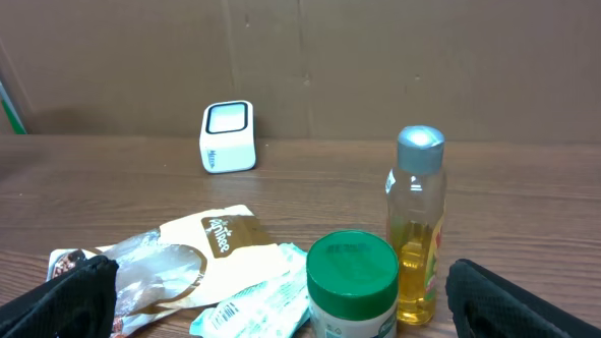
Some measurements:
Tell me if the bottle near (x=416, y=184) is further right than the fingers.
yes
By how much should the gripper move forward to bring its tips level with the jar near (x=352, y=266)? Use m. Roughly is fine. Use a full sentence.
Along the tool axis, the jar near (x=352, y=266) sits beyond the tool tip by 0.10 metres.
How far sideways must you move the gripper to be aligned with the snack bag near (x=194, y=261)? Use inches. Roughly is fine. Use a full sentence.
The lateral move that lines the hand up with the snack bag near (x=194, y=261) is 4 inches left.
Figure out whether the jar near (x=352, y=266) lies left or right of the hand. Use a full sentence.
To reach the jar near (x=352, y=266), the hand has to go right.
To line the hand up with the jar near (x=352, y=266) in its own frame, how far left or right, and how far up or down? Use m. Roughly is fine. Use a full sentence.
To center the jar near (x=352, y=266) on the tool axis, the gripper moves 0.04 metres right and 0.09 metres down.
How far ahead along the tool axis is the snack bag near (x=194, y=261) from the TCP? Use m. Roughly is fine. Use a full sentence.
Counting only the direction the gripper points, the snack bag near (x=194, y=261) is ahead of the jaw tips by 0.18 metres.
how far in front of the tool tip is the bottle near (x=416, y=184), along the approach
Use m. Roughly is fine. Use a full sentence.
Looking down the gripper's axis, the fingertips are behind the bottle near (x=416, y=184) by 0.13 metres.
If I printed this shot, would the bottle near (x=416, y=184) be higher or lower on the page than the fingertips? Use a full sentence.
In the shot, the bottle near (x=416, y=184) appears higher than the fingertips.
